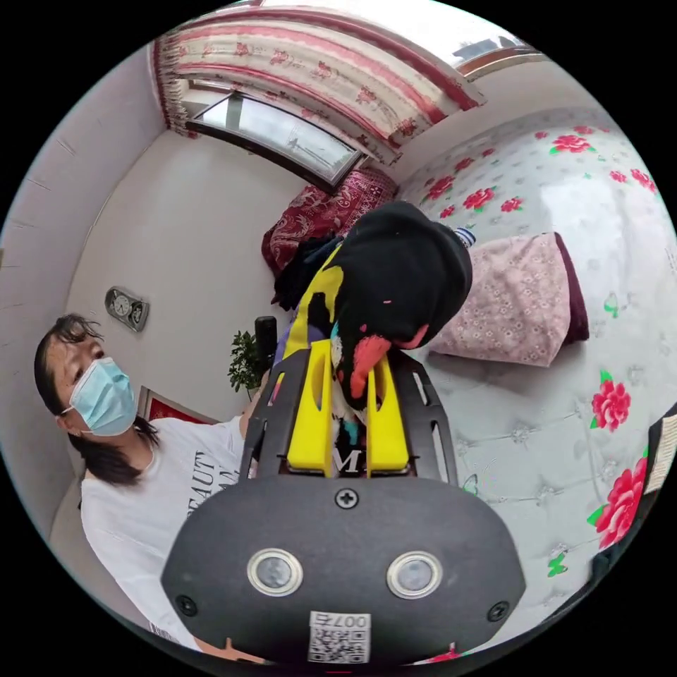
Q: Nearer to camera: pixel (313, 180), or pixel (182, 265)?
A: Pixel (313, 180) is the nearer one.
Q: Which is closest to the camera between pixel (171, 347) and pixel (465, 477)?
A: Pixel (465, 477), by the look of it.
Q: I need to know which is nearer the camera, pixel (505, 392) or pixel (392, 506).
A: Pixel (392, 506) is the nearer one.
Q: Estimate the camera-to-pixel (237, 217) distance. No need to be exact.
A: Depth: 55 inches.
